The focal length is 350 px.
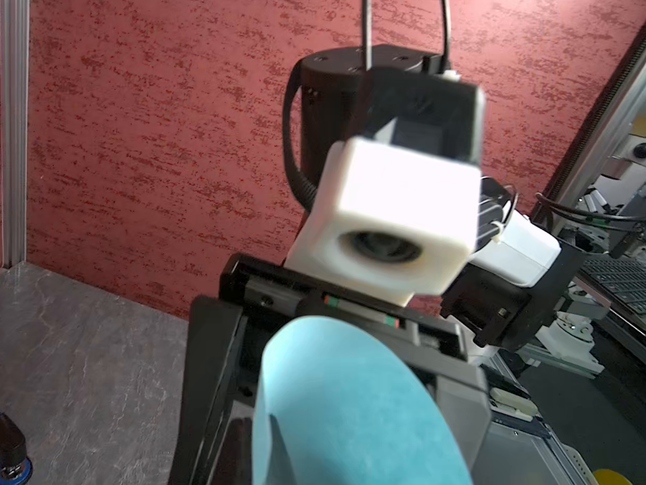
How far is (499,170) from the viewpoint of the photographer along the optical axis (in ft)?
2.364

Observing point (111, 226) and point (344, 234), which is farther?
point (111, 226)

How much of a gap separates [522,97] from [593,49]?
0.110 m

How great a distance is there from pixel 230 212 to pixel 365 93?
0.657 m

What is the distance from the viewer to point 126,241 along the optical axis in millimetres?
724

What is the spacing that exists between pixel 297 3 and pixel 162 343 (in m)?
0.645

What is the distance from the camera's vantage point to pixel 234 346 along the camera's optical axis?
13.1cm

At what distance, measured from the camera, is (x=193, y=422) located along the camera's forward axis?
0.375 ft

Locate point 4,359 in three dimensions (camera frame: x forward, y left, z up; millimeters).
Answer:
(511, 536, -186)

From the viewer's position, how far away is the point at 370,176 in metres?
0.083

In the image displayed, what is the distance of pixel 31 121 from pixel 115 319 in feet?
1.375

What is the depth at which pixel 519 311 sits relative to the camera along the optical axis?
1.398 feet

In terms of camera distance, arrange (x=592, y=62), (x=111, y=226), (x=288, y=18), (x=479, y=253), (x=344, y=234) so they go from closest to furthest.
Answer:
1. (x=344, y=234)
2. (x=479, y=253)
3. (x=288, y=18)
4. (x=592, y=62)
5. (x=111, y=226)

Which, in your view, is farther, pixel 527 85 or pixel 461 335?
pixel 527 85

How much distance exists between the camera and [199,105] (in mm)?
634

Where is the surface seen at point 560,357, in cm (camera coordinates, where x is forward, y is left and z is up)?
(128.5, -71.4, -33.1)

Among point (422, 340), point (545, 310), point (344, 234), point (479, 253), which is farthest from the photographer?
point (545, 310)

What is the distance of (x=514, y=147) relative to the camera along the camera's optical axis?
70.7 centimetres

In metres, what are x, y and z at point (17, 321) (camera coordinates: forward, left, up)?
(0.579, 0.580, -0.142)

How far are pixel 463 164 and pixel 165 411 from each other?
637 millimetres

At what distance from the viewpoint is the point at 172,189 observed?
0.689 metres

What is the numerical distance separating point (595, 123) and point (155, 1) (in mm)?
769

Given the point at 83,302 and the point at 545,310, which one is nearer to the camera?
the point at 545,310
